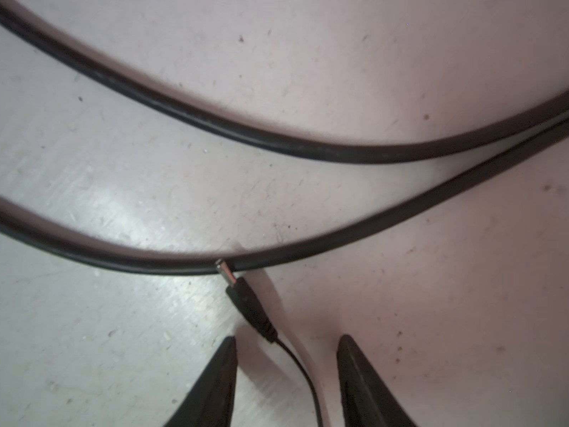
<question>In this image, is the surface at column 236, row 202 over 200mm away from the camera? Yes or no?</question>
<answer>No</answer>
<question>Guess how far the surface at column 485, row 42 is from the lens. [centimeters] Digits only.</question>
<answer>8.4</answer>
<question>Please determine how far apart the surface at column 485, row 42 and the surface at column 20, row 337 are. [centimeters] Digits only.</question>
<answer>20.8</answer>
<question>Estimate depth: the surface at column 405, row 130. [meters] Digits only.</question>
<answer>0.088</answer>
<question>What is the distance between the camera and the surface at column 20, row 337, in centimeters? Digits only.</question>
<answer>9.8</answer>
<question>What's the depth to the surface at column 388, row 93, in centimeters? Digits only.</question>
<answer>8.6</answer>
